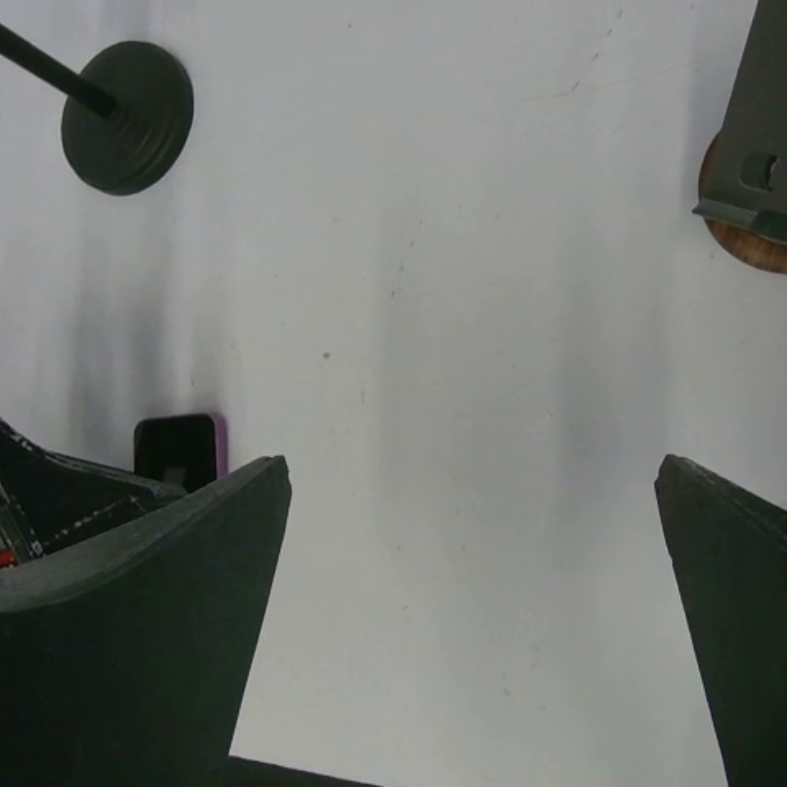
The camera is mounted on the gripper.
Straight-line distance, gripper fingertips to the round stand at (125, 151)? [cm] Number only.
43.2

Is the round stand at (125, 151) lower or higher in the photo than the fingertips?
higher

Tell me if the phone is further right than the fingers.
nope

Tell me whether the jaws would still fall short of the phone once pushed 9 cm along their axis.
yep

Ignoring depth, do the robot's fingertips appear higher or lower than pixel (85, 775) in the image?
higher

